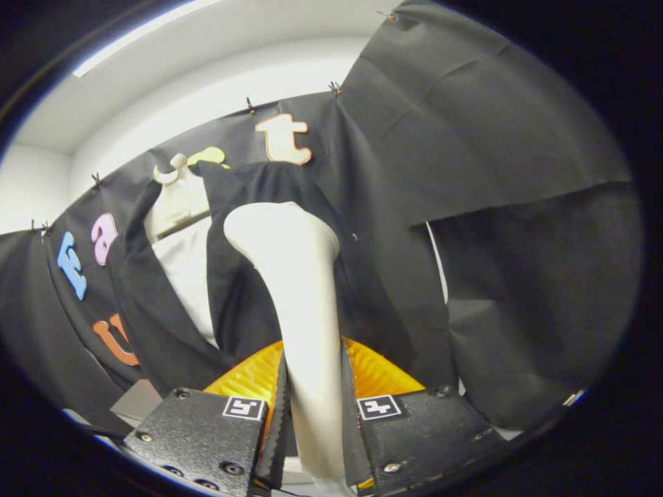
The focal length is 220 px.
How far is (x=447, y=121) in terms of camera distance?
1.354ft

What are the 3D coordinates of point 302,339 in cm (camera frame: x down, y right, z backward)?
(5.7, -1.5, -11.2)

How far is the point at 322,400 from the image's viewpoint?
9.3cm

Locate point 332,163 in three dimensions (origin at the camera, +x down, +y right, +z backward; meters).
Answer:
(-0.394, 0.008, -0.846)

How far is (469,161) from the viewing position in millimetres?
424

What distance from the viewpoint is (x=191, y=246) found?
0.27 m

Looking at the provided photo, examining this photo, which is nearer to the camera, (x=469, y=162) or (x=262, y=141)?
(x=469, y=162)

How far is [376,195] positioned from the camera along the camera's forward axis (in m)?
0.82

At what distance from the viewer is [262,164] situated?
31.5 centimetres

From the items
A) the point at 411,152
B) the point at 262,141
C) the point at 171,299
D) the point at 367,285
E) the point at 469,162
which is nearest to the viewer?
the point at 171,299

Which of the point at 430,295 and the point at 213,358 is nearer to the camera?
the point at 213,358

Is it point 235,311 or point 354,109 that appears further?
point 354,109

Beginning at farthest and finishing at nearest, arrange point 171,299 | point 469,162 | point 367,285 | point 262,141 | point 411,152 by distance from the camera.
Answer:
point 262,141 → point 411,152 → point 469,162 → point 367,285 → point 171,299

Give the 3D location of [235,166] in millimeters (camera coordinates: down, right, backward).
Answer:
(-347, -346, -711)

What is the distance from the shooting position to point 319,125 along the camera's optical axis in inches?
32.23

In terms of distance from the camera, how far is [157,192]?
0.28 metres

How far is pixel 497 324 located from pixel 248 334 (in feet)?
2.72

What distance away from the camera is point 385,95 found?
21.33 inches

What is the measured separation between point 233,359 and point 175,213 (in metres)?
0.26

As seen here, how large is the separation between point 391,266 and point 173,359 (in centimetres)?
74.8

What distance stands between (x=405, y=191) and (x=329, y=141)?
41.3 centimetres

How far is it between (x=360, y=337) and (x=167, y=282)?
11.09 inches

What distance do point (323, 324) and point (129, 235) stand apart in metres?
0.34
